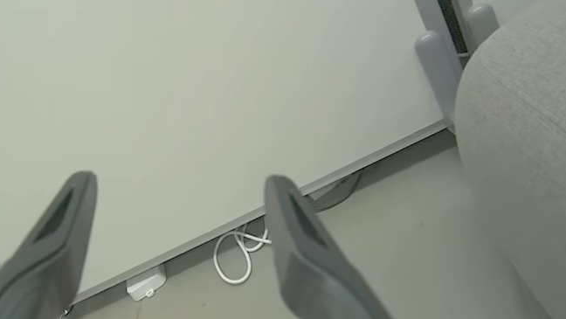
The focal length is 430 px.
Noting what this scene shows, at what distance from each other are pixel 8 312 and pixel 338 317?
0.176 feet

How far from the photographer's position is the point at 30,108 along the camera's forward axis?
0.697 meters

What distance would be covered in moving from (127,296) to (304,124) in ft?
1.979

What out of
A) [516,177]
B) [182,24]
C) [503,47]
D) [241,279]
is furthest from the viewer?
[241,279]

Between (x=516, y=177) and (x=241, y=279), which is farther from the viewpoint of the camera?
(x=241, y=279)

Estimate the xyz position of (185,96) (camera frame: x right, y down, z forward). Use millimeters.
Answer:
(-170, -110, 733)

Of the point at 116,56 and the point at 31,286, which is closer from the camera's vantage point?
the point at 31,286

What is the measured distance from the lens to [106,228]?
84.5cm

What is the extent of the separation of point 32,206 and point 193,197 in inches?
13.35

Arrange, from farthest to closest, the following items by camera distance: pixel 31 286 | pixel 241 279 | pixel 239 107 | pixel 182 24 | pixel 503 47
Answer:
pixel 241 279 → pixel 239 107 → pixel 182 24 → pixel 503 47 → pixel 31 286

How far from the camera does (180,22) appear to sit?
669 millimetres

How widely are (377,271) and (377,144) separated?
9.12 inches

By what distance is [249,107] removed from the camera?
76.3cm

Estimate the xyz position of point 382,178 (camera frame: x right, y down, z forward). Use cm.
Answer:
(18.9, 3.9, 91.0)

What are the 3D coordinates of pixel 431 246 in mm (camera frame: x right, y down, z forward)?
(227, 138, 739)

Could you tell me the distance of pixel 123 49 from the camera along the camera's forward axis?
674 millimetres

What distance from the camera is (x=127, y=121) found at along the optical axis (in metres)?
0.738

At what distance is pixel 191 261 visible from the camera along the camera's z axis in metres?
0.977

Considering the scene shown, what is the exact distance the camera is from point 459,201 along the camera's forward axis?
2.575ft

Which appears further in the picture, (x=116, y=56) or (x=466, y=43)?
(x=466, y=43)

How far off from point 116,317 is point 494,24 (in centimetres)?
94.0

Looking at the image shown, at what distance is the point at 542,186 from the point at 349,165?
50.7 cm

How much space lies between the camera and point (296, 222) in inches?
3.58
